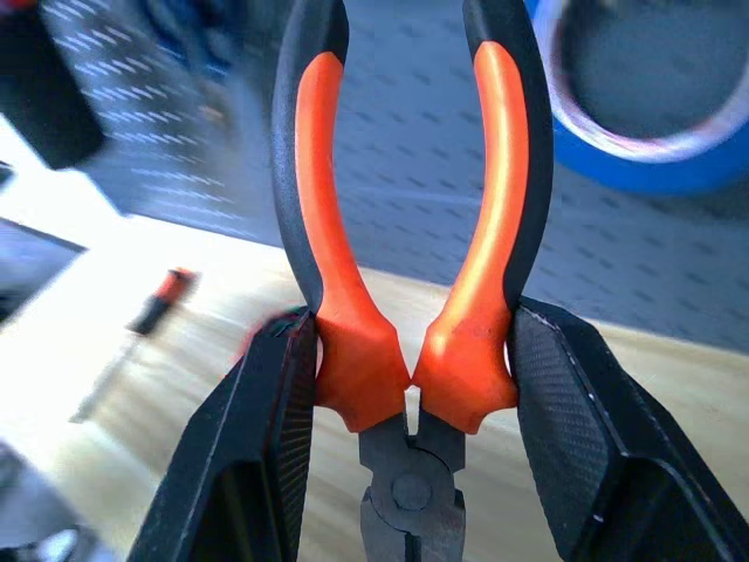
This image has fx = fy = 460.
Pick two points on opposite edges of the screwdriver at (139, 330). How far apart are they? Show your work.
Actual span ≈ 19.3 cm
Opposite edges: (72, 421), (186, 269)
Span in pixels = sqrt((186 - 72)^2 + (421 - 269)^2) = 190 px
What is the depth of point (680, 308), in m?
0.297
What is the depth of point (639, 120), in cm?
21.4
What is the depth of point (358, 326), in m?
0.090
